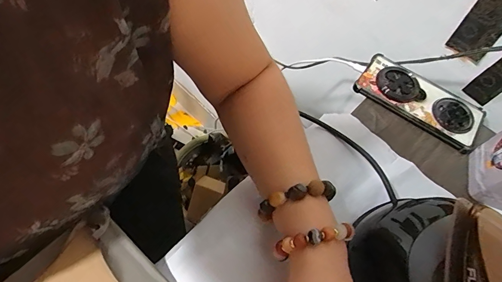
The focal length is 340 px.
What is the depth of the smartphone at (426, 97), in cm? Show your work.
Edge pixels: (364, 70), (477, 135)
True size across the view: about 17.5 cm
Apparent size = sqrt((477 - 364)^2 + (135 - 70)^2) = 130 px
Depth = focal length * true size / apparent size = 340 * 17.5 / 130 = 45.8 cm
